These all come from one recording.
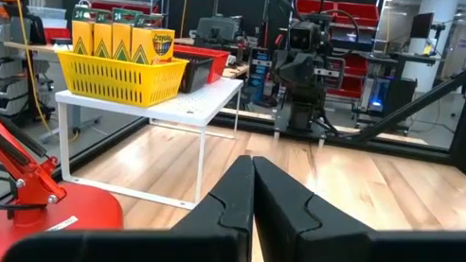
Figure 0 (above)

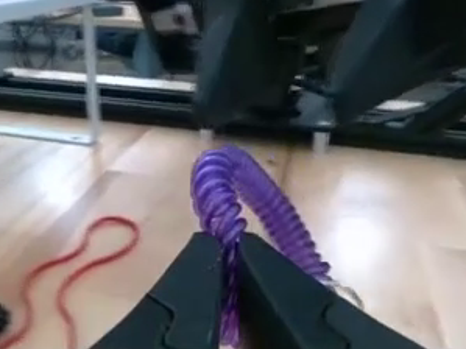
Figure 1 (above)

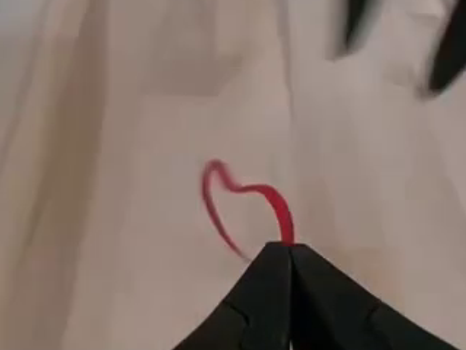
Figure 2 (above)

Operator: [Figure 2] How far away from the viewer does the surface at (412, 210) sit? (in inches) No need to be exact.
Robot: 10
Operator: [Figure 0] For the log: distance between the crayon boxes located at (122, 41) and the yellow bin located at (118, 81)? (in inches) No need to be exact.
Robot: 2
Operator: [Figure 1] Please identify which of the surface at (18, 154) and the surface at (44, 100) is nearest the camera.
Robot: surface at (18, 154)
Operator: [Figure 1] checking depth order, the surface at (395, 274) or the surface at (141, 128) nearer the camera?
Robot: surface at (395, 274)
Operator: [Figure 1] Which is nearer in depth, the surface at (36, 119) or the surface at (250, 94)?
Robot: surface at (250, 94)
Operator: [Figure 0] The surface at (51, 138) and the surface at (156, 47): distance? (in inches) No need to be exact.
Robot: 95
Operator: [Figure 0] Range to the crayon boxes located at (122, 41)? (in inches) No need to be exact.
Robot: 16
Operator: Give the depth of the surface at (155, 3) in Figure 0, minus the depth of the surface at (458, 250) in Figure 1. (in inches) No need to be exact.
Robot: 157
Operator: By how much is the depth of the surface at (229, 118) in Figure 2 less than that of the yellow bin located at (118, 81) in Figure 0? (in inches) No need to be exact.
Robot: 4
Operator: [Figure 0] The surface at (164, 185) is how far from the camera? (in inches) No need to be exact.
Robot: 19
